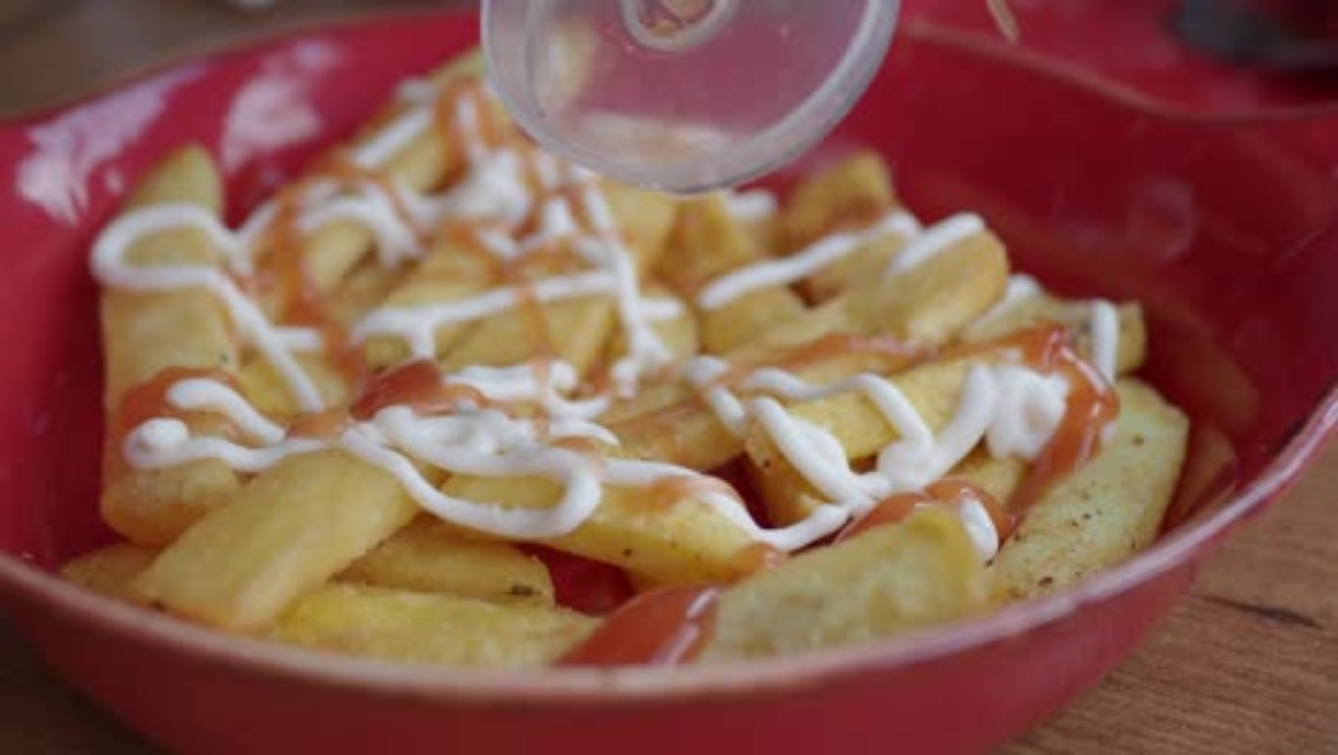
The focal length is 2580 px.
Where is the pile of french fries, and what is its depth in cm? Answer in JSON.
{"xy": [501, 590], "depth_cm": 36.2}
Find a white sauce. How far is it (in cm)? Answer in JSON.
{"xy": [556, 387], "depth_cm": 40.9}
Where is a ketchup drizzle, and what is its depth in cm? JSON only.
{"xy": [650, 630], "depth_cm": 33.6}
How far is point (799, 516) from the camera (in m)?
0.380
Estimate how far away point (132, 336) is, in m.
0.417
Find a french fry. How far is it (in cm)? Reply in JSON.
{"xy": [161, 350], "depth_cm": 41.0}
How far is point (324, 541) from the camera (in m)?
0.350
